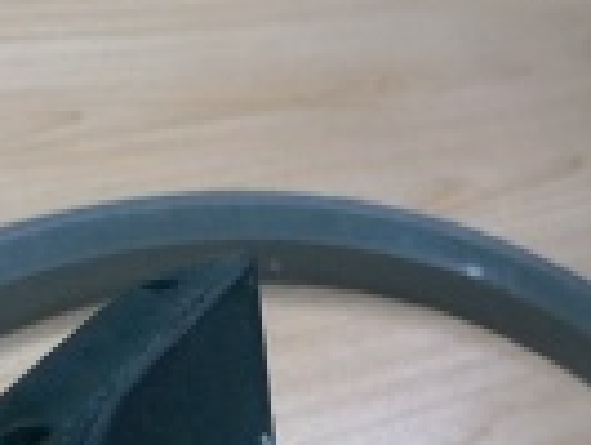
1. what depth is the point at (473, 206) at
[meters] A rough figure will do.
Around 0.31 m
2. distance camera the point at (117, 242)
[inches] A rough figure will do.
Around 10 in
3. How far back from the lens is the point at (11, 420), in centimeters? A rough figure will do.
Around 8 cm
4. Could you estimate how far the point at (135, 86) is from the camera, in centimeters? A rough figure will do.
Around 35 cm
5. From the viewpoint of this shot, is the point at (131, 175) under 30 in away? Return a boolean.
True
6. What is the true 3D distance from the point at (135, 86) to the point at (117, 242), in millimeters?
Around 95 mm
